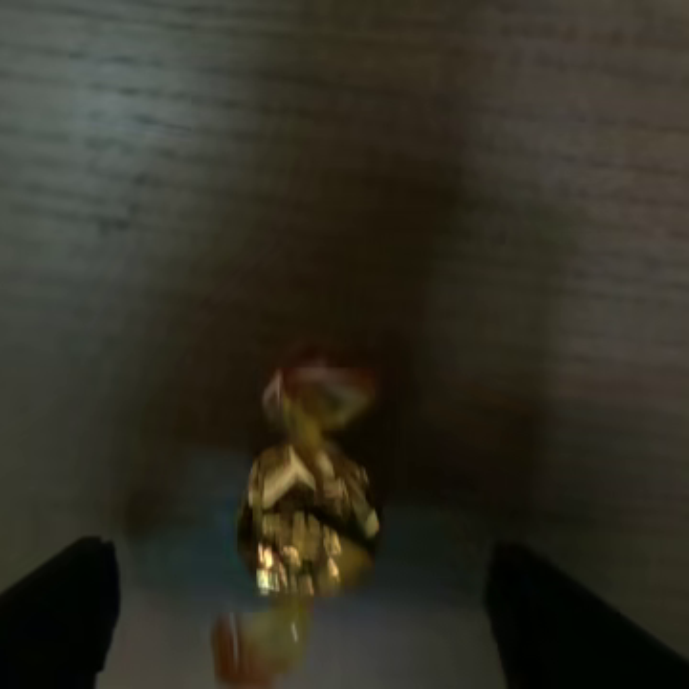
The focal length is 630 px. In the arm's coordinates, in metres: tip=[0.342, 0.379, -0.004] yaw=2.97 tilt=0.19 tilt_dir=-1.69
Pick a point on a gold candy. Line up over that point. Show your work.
Gold candy: pixel (309, 502)
Where the gripper would land: (312, 542)
Error right in the picture: about 0.000 m
Error up in the picture: about 0.011 m
Picture right, in the arm's axes = (cos(yaw), sin(yaw)) = (cos(2.97), sin(2.97)) = (-0.985, 0.171)
Picture up, in the arm's axes = (-sin(yaw), cos(yaw)) = (-0.171, -0.985)
Move = error right * picture right + error up * picture up = 0.000 * (-0.985, 0.171) + 0.011 * (-0.171, -0.985) = (-0.002, -0.011) m
Goal = tip + move = (0.342, 0.379) + (-0.002, -0.011) = (0.340, 0.368) m
Length of the move = sqrt((-0.002)^2 + (-0.011)^2) = 0.011 m
Lined up before moving (within 0.02 m)? 0.011 < 0.02, so yes
